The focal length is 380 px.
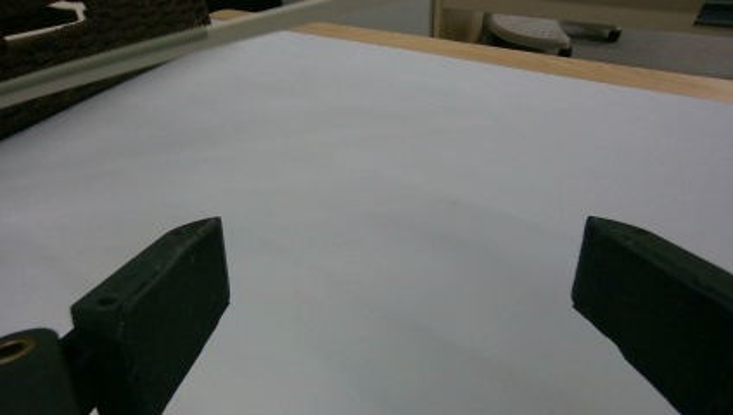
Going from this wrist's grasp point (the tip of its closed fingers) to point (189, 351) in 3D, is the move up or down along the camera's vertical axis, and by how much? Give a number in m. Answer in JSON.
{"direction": "down", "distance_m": 0.023}

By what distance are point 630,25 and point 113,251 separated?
145.7cm

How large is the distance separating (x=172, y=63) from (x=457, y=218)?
0.431 metres

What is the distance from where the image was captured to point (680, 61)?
61.80 inches

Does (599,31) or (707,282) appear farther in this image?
(599,31)

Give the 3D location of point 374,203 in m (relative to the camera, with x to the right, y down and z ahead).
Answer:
(0.006, -0.003, 0.266)

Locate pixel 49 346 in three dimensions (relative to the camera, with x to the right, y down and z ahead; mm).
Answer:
(-48, 21, 57)

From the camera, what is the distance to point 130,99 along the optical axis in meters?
0.412

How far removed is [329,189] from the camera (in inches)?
11.02

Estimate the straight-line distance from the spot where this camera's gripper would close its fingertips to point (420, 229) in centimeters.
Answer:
13.5

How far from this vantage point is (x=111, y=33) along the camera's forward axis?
0.411 metres

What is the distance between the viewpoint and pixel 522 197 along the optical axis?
0.843ft

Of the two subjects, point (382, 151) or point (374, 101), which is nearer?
point (382, 151)

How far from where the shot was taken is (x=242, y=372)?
18.6 cm

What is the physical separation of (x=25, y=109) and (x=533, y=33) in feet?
5.863

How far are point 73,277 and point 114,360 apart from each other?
0.230m

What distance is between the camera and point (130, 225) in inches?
10.55

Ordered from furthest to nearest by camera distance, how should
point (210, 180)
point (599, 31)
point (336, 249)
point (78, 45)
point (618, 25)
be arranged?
point (599, 31) > point (618, 25) > point (78, 45) > point (210, 180) > point (336, 249)

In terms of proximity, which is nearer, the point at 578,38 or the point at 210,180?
the point at 210,180

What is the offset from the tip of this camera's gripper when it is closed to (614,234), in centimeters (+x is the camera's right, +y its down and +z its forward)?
(4.4, -0.1, -3.3)

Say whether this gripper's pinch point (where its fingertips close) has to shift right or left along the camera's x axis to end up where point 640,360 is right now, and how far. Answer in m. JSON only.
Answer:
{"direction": "right", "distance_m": 0.046}

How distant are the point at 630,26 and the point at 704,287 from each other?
144.5 centimetres

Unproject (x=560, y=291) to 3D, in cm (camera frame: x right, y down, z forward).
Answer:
(10.6, 4.6, 20.3)

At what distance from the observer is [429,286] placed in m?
0.213

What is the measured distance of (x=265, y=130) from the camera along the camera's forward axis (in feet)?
1.135

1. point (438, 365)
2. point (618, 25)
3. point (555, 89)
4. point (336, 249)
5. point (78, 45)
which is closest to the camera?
point (438, 365)

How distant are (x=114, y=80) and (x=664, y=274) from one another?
526 millimetres
